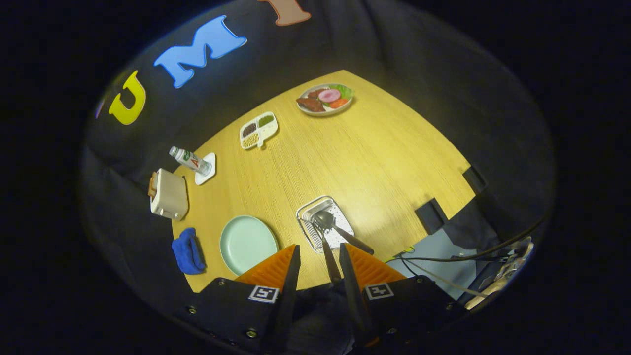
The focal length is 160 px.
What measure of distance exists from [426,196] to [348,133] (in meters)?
0.302

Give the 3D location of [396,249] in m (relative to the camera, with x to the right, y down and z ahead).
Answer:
(0.172, 0.180, 0.294)

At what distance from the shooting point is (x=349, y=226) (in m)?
0.339

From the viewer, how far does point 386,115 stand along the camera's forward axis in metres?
0.454

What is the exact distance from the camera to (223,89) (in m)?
0.476

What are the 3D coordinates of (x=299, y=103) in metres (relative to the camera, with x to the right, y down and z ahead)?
(-0.079, -0.337, 0.545)

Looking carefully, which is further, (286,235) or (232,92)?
(232,92)

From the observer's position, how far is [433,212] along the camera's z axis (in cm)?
28.5

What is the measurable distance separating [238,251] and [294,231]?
18.9cm

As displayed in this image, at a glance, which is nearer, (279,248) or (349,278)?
(349,278)

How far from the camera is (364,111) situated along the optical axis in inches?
18.95

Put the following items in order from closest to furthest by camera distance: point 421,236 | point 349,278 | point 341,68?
1. point 349,278
2. point 421,236
3. point 341,68

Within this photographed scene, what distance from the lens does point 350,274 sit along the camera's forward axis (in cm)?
8.8

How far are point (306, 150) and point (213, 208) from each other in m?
0.401

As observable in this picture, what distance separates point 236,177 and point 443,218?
2.035 ft

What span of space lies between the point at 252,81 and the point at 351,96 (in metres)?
0.441

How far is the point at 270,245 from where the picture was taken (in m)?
0.360

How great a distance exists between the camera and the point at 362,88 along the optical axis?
0.546 m

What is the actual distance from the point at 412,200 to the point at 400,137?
0.213 meters

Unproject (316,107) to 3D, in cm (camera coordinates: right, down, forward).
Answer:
(-1.3, -29.9, 51.4)

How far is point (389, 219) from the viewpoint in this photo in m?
0.329

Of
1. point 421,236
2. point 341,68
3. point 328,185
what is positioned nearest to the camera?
point 421,236

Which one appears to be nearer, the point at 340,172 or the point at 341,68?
the point at 340,172
